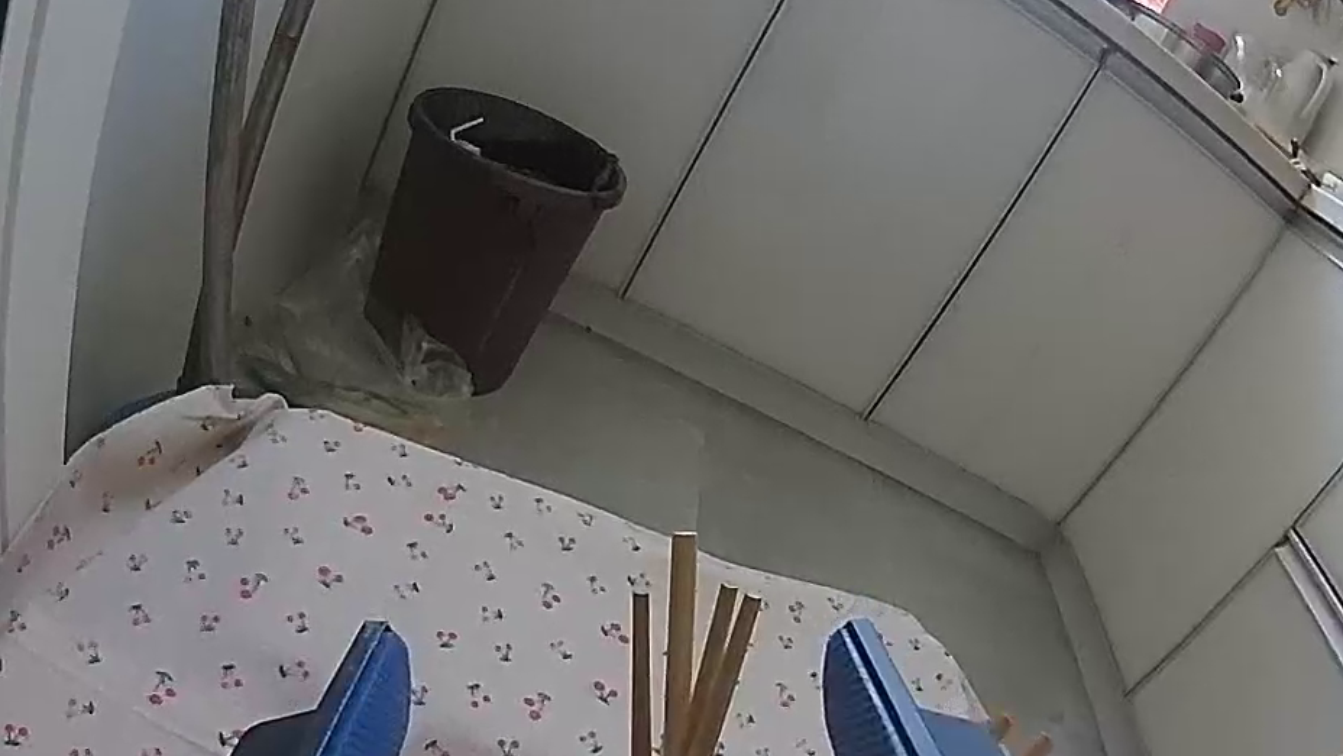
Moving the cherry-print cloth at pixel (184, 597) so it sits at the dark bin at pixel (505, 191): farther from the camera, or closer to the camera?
farther

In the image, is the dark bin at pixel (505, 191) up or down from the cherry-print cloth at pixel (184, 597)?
up

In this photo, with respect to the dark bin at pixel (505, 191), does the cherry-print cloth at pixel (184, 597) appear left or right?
left

